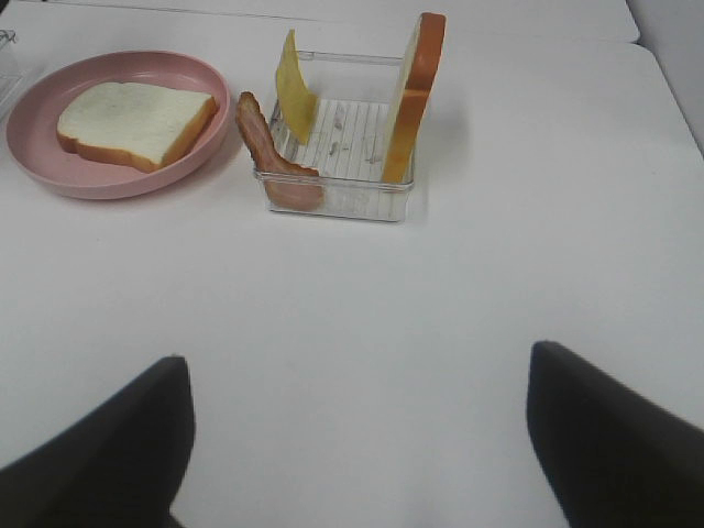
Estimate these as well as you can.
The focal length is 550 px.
pixel (585, 155) camera distance (cm) = 53.5
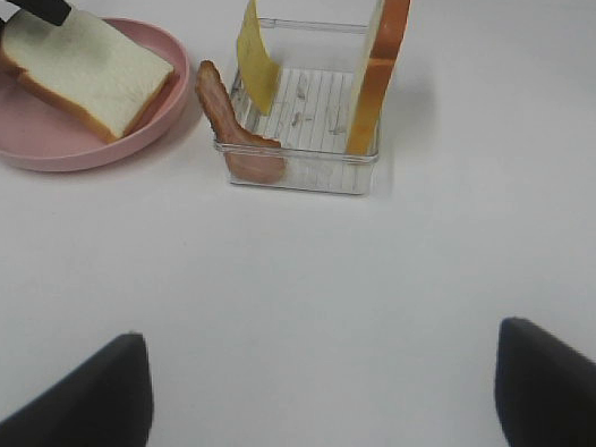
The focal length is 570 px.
pixel (279, 312) camera distance (cm) = 40.4
